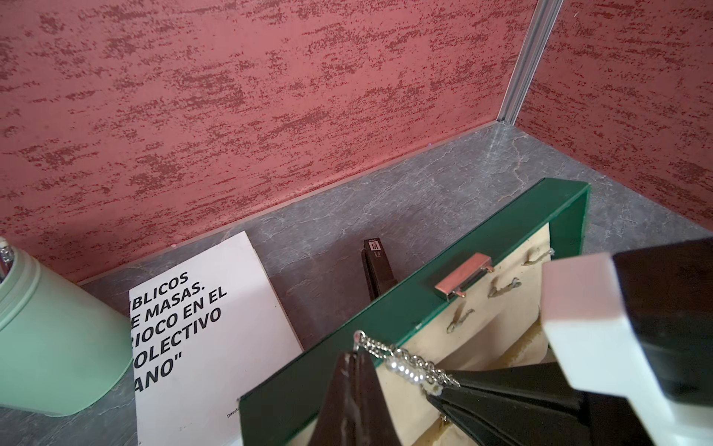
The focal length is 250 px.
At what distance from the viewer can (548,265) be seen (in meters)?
0.093

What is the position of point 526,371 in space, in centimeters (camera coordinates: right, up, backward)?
(9.0, -7.4, -13.1)

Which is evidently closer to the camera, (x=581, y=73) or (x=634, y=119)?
(x=634, y=119)

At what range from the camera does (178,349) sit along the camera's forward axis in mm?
271

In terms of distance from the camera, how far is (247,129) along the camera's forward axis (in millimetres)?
390

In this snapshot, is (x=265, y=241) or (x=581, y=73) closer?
(x=265, y=241)

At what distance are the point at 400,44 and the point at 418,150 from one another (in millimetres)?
208

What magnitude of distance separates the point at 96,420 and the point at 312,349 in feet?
1.074

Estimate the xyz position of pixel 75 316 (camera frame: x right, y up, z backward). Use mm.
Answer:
(-281, -90, -252)

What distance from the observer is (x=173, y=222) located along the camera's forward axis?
0.422m

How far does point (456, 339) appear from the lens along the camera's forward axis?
17.5 cm

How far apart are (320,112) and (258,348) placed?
1.130 ft

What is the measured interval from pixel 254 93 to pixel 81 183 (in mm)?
252

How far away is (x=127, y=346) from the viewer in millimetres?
304

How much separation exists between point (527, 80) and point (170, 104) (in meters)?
0.725

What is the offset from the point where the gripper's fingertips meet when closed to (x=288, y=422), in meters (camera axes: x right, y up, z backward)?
(-0.026, -0.025, -0.005)

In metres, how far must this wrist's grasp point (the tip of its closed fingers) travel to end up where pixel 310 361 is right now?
0.033

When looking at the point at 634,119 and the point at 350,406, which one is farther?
the point at 634,119

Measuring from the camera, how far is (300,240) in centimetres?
41.5

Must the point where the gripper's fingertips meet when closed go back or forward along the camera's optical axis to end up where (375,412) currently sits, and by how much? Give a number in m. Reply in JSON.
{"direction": "back", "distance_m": 0.030}

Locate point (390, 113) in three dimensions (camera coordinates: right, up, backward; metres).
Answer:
(0.073, 0.203, -0.503)

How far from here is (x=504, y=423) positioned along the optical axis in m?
0.122

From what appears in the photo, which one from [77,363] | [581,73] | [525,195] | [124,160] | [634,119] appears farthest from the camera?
[581,73]

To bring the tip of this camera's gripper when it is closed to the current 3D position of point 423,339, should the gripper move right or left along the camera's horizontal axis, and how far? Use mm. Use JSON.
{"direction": "right", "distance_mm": 44}

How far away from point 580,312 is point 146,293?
1.357 ft

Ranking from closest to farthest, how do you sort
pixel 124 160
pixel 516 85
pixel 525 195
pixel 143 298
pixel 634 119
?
pixel 525 195
pixel 143 298
pixel 124 160
pixel 634 119
pixel 516 85

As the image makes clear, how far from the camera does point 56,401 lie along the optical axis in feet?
0.830
